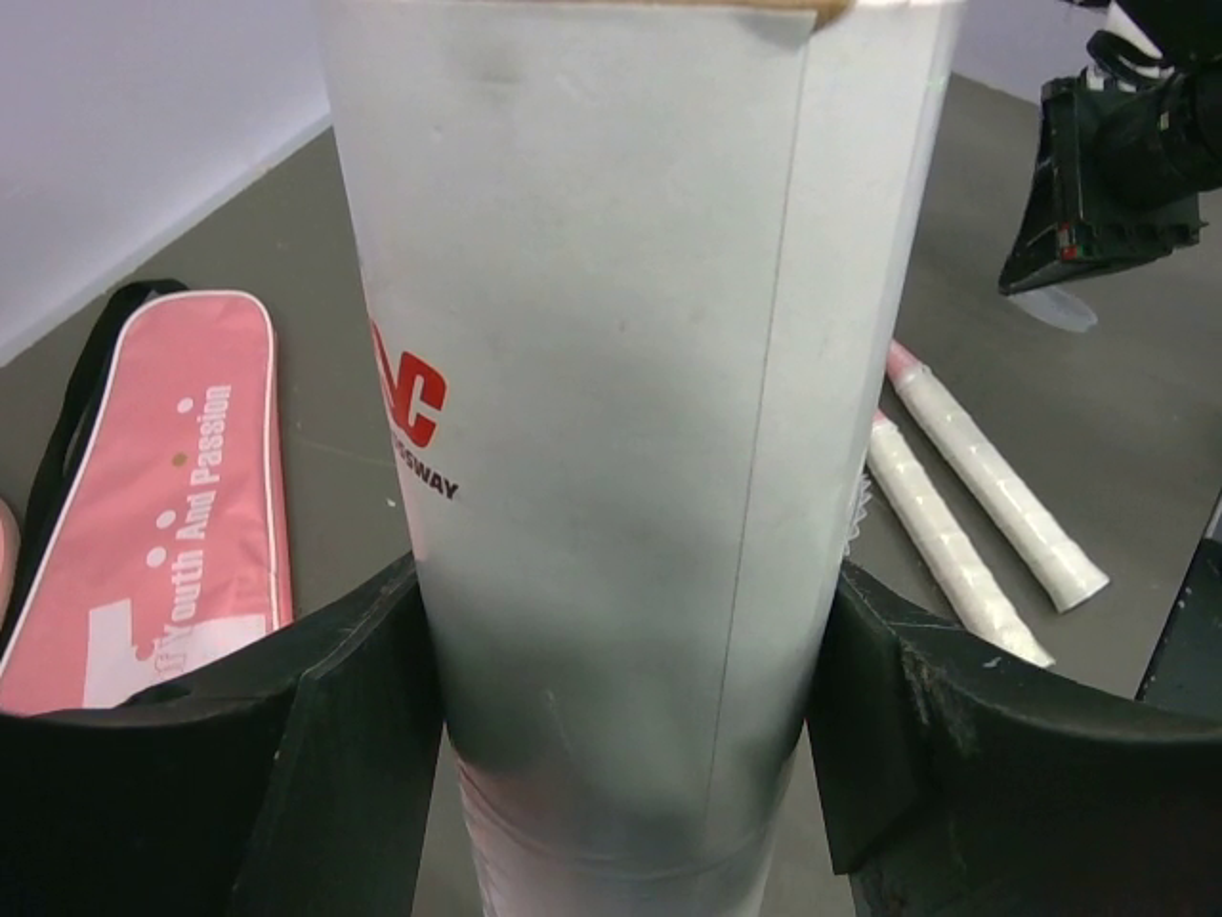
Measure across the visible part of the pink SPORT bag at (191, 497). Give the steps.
Actual span ≈ 15.5 cm
Opposite edges: (31, 497), (281, 497)
Apparent span = 281 - 31 = 250 px
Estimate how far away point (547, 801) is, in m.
0.107
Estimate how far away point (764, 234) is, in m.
0.063
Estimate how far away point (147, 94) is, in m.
0.541
